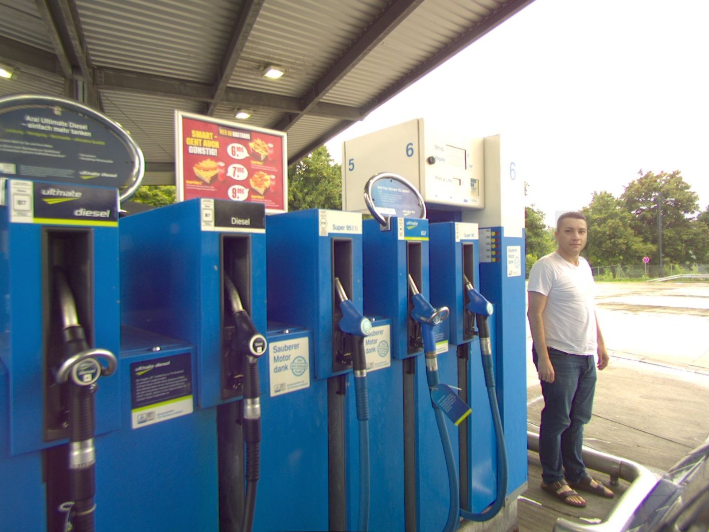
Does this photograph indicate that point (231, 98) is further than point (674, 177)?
No

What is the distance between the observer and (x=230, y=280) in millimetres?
1792

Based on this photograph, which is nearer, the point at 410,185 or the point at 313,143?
the point at 313,143

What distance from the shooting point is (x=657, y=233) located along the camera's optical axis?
5170 centimetres

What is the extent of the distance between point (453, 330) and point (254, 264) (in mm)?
24092

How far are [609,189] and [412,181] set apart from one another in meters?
58.9

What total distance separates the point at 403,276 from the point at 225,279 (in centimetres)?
90

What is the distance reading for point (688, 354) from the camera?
761cm

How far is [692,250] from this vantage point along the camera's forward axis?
5132 centimetres

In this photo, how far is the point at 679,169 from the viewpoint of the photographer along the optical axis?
2119 inches

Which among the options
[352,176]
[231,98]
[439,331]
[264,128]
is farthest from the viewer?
[439,331]

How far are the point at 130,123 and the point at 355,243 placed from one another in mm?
978

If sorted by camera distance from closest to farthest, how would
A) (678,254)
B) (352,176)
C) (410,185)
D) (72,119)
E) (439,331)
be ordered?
(72,119) → (410,185) → (352,176) → (439,331) → (678,254)

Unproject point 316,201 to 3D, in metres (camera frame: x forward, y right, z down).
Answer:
(1.62, -0.14, -0.23)

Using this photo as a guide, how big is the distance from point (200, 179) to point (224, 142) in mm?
200

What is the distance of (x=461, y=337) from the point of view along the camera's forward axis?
9.10 m

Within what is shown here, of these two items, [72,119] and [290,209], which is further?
[290,209]

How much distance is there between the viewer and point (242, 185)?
4.76ft

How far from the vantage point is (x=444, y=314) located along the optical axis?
12.7 meters

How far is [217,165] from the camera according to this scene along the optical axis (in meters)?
1.27

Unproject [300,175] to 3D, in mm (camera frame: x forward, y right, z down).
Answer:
(1633, -205, -324)

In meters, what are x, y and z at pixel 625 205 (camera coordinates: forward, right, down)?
(52.27, 30.56, -6.60)

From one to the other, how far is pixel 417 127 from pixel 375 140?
27 cm
